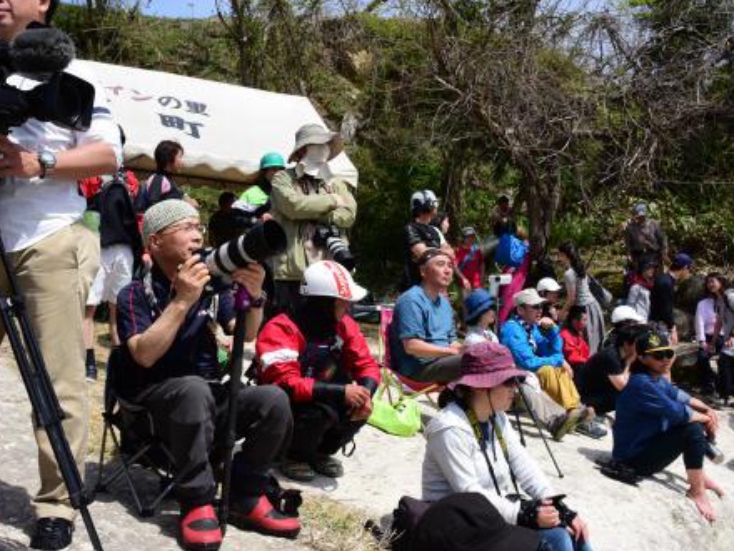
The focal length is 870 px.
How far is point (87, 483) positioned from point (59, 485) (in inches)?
41.8

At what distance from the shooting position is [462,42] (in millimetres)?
11058

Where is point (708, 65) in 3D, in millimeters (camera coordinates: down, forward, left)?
(-2621, 11094, -4259)

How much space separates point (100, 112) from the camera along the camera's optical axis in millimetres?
3046

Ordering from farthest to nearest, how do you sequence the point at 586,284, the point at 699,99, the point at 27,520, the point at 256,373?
the point at 699,99
the point at 586,284
the point at 256,373
the point at 27,520

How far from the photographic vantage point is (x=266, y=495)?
390 cm

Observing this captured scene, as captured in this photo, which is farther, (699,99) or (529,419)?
(699,99)

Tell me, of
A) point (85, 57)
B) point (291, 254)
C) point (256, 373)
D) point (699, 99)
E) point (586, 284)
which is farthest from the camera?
point (85, 57)

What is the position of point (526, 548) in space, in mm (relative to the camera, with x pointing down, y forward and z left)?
(791, 2541, -461)

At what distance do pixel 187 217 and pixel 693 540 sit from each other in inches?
149

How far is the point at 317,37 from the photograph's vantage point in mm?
15155

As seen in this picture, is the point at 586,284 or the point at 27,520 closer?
the point at 27,520

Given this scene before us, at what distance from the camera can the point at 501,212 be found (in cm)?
953

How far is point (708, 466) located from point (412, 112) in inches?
303

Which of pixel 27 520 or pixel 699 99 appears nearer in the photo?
pixel 27 520

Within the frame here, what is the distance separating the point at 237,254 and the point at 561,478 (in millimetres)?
3411

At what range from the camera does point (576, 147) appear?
36.1 feet

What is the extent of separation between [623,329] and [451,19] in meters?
5.89

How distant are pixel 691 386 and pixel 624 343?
282 cm

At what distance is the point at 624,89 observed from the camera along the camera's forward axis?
11.1 m

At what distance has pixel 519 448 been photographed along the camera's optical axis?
4.37 metres

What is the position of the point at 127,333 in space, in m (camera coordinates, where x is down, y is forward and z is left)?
(0.24, 3.52, 0.99)

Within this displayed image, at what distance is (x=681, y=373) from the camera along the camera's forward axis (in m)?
9.57
